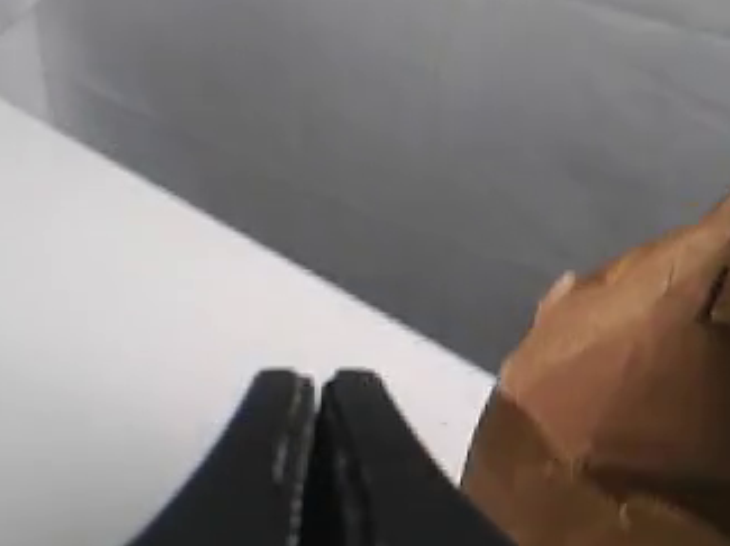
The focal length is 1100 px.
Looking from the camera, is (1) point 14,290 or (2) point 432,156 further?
(2) point 432,156

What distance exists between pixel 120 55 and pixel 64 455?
56.5 cm

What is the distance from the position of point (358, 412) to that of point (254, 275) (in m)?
0.582

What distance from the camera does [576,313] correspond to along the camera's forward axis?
1.132 ft

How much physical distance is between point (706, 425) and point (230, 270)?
330 mm

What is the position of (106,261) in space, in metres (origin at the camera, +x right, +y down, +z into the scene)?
(-0.159, -0.007, 0.676)

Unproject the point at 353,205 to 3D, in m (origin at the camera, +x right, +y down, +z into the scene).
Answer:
(-0.010, -0.059, 0.959)

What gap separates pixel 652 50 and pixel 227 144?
0.423 m

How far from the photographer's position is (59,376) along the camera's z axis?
23.74 inches

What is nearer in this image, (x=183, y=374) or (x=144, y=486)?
(x=144, y=486)

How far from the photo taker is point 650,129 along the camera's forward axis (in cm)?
76.5

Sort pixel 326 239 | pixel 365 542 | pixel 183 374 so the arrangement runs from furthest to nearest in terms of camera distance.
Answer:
pixel 326 239, pixel 183 374, pixel 365 542

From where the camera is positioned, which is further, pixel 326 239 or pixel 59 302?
pixel 326 239

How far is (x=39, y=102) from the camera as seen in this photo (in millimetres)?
1131

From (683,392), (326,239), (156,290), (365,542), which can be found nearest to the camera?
(365,542)

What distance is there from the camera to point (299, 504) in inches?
3.58

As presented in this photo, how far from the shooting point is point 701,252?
388mm

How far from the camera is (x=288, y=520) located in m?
0.086

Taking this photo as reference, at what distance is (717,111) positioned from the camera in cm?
73.3

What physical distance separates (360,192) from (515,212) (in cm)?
14.6

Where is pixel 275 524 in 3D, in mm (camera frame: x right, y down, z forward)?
(-7, 19, 84)

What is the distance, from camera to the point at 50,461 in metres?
0.561

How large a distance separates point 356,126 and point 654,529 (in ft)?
2.247
